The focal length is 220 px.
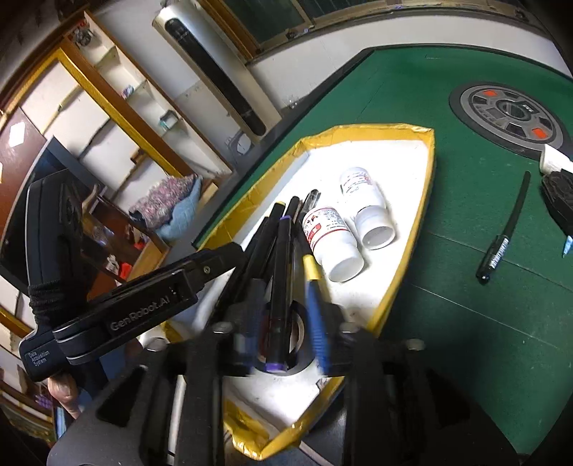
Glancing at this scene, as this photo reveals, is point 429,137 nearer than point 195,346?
No

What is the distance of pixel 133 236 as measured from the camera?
4.242 ft

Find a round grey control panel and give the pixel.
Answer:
[508,114]

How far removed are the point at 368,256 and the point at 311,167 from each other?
0.481 ft

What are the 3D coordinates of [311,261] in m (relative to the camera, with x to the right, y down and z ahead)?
(0.020, 0.019, 0.153)

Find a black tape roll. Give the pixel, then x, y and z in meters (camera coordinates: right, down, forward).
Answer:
[297, 344], at (0.009, 0.072, 0.131)

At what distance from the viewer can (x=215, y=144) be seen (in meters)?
1.740

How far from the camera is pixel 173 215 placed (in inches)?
52.09

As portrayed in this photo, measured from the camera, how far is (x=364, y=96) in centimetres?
32.5

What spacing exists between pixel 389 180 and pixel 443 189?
5.4 centimetres

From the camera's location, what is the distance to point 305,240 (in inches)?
7.17

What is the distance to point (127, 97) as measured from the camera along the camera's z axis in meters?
1.093

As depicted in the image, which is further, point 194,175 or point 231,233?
point 194,175

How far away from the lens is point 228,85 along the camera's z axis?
4.351ft

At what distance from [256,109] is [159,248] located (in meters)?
1.251

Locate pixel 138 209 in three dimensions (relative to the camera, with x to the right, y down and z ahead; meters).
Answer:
(-0.952, -0.159, 1.220)

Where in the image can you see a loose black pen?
(501, 240)

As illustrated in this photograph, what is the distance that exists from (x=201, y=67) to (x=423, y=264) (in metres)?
1.758

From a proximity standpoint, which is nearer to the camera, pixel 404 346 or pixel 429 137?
pixel 404 346

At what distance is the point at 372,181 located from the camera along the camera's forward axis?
177mm
